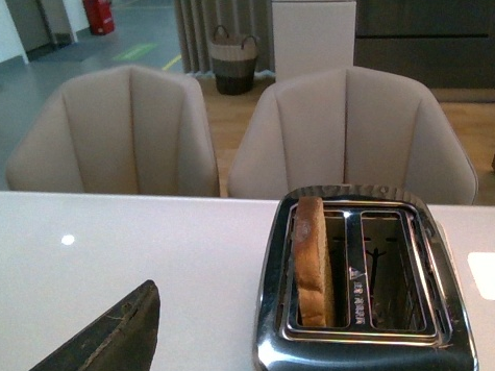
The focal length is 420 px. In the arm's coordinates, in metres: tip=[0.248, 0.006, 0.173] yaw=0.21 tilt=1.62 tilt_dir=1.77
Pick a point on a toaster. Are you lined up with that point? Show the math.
Toaster: at (363, 368)
Going straight down, the gripper lands: below the picture
Error right in the picture ≈ 0.031 m
Error up in the picture ≈ 0.105 m
Picture right, in the arm's axes = (cos(yaw), sin(yaw)) = (cos(0.21), sin(0.21)) = (0.978, 0.208)
Picture up, in the arm's axes = (-sin(yaw), cos(yaw)) = (-0.208, 0.978)
Move = error right · picture right + error up · picture up = 0.031 · (0.978, 0.208) + 0.105 · (-0.208, 0.978) = (0.008, 0.109) m
Target = tip + move = (0.248, 0.006) + (0.008, 0.109) = (0.256, 0.115) m
Distance to move = √(0.008² + 0.109²) = 0.109 m
Lined up (within 0.02 m)? 0.109 ≥ 0.02, so no
